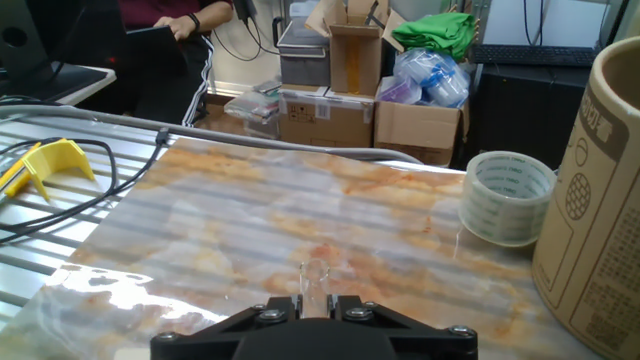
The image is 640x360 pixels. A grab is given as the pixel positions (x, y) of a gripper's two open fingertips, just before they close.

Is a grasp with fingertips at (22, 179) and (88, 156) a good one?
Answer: Yes

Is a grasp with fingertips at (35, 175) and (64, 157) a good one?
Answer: No

